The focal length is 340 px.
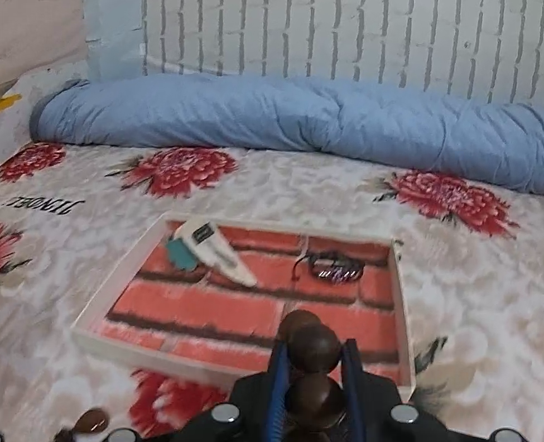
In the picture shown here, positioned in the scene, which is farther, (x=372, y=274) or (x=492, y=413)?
(x=372, y=274)

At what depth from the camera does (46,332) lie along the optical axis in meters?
0.325

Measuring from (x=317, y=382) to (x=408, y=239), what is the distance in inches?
17.49

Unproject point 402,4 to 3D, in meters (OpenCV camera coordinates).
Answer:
(0.401, -0.741, 0.925)

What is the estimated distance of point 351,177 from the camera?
0.702 m

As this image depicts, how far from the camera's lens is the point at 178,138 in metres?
0.851

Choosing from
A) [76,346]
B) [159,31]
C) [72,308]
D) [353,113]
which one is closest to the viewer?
[76,346]

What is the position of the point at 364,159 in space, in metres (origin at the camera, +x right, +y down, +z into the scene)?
(0.214, -0.146, 0.778)

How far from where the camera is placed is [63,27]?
38.50 inches

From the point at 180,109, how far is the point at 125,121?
6.57 inches

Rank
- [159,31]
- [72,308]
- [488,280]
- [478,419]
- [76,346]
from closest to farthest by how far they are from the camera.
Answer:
1. [478,419]
2. [76,346]
3. [72,308]
4. [488,280]
5. [159,31]

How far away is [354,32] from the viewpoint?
1.019 metres

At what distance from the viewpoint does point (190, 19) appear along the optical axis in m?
1.110

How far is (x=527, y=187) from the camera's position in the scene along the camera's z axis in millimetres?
666

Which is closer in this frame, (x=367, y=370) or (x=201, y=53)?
(x=367, y=370)

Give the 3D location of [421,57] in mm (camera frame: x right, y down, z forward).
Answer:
(485, -572, 998)

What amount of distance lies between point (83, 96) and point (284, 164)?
741 millimetres

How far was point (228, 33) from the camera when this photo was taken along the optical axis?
3.655 ft

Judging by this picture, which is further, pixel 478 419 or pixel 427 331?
pixel 427 331

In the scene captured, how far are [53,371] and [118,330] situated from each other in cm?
9.2

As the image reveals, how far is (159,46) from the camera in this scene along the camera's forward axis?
1.186m

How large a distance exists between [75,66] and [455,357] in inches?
58.41

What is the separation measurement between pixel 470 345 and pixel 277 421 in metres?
0.331
